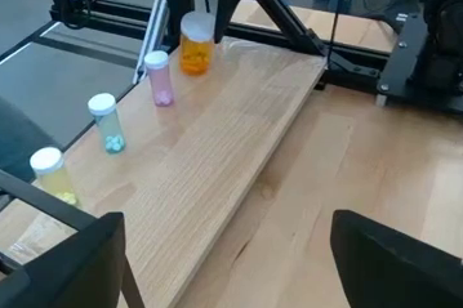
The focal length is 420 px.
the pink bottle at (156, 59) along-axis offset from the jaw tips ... 14.5 in
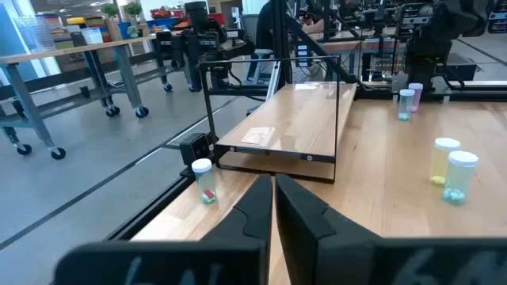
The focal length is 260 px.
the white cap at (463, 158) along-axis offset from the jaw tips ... 6.6 in
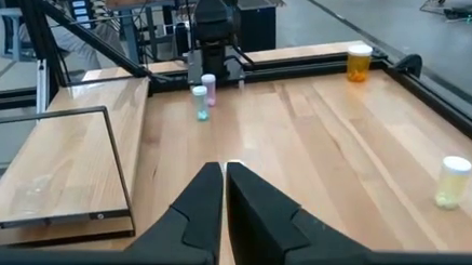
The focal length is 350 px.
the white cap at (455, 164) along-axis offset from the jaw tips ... 10.1 in
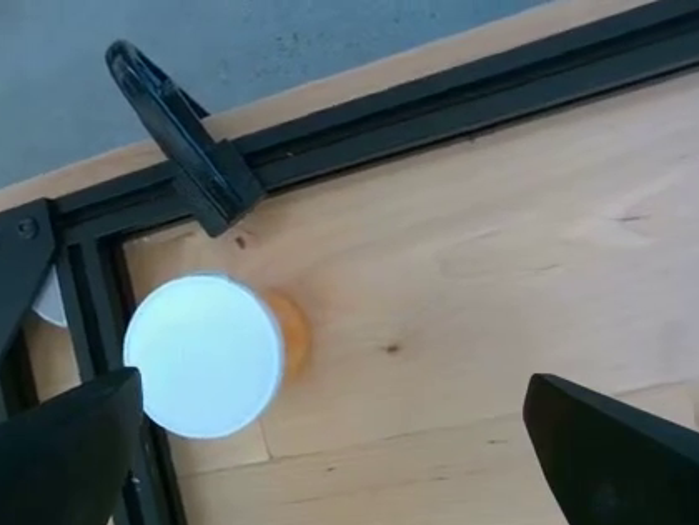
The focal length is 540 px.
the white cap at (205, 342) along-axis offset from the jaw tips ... 1.6 in
